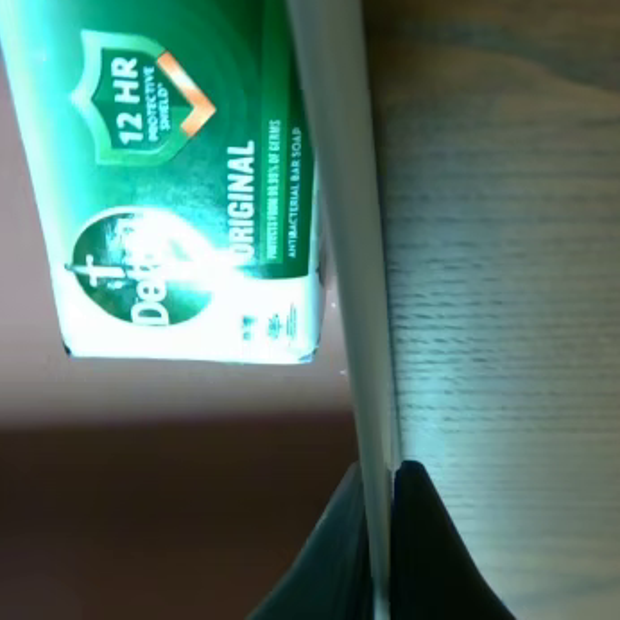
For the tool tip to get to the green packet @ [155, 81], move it 0.043 m left, 0.062 m up and 0.044 m forward.
